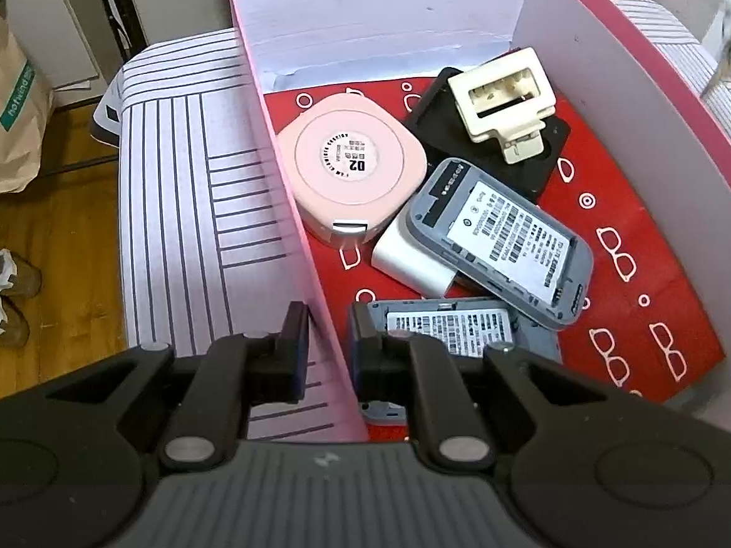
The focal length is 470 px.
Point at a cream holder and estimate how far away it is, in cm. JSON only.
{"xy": [503, 101], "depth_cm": 24.2}
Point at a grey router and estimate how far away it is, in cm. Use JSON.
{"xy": [500, 238], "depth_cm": 21.7}
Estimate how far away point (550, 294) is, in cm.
20.1
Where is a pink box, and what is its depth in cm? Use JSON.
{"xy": [626, 30], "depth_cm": 20.9}
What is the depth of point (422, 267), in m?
0.218
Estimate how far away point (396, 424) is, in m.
0.186
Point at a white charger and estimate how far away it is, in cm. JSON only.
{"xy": [409, 257], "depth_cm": 22.0}
